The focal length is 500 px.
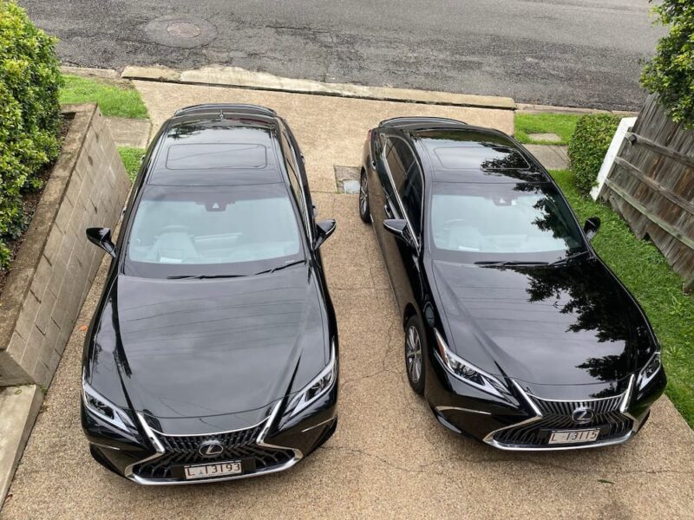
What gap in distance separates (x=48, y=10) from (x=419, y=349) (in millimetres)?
11222

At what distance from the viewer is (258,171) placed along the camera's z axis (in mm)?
4574

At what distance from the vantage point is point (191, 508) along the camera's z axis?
3.51 meters

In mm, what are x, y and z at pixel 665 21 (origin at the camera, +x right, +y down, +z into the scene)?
(3516, -2636, 5555)

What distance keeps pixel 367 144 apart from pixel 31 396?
462cm

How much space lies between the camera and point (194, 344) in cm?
355

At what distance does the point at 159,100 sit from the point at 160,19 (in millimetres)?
3768

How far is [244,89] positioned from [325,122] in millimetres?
1729

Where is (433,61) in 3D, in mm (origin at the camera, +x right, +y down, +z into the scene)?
(1889, -4338, 11023)

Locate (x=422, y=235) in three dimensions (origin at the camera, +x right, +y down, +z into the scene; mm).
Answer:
(678, -221, 4500)

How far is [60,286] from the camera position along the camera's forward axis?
455 centimetres

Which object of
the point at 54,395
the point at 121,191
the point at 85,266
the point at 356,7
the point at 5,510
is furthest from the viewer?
the point at 356,7

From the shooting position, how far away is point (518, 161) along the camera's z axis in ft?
17.0

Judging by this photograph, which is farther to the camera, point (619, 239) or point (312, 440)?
point (619, 239)

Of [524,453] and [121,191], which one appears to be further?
[121,191]

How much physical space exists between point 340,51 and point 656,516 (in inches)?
395

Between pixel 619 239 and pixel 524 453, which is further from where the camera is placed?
pixel 619 239

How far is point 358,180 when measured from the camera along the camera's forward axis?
746 cm

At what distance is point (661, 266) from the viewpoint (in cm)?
599

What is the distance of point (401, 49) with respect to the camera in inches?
448

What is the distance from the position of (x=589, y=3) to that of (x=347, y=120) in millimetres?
12117

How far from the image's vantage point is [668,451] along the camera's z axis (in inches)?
163

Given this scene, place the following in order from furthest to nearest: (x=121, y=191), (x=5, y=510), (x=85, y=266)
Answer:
(x=121, y=191)
(x=85, y=266)
(x=5, y=510)
